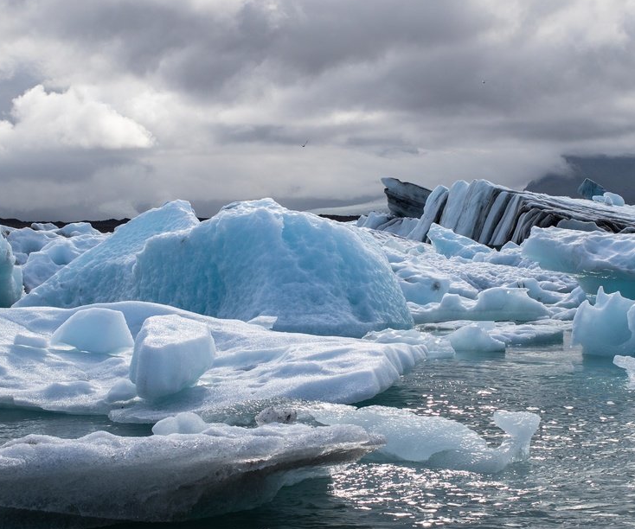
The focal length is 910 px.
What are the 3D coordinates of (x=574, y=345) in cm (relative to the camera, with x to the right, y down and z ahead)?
(287, 91, 1019)

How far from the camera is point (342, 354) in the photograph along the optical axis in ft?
22.7

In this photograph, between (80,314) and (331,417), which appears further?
(80,314)

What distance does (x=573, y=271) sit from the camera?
1166cm

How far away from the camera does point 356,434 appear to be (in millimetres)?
4059

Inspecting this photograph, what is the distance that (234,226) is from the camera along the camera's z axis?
11504mm

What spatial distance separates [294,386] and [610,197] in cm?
2616

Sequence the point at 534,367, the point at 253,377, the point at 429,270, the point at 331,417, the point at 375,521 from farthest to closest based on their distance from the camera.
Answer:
the point at 429,270 > the point at 534,367 > the point at 253,377 > the point at 331,417 > the point at 375,521

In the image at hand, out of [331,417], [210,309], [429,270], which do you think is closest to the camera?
[331,417]

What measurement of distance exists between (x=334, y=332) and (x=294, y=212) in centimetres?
210

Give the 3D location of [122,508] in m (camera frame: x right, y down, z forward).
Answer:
(-0.76, 0.96, 3.56)

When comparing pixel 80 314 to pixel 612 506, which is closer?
pixel 612 506

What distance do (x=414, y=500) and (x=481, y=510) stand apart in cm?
30

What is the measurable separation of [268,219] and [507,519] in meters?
8.11

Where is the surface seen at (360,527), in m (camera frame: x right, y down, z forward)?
(0.17, 1.03, 3.54)

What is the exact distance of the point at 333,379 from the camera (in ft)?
20.1

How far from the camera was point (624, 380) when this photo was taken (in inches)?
294

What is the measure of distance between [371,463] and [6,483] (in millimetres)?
1806

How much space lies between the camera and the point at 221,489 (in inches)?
144

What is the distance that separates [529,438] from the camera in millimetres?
4607

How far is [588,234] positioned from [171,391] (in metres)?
7.14

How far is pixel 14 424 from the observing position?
5.51 m

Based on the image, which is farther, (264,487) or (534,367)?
(534,367)
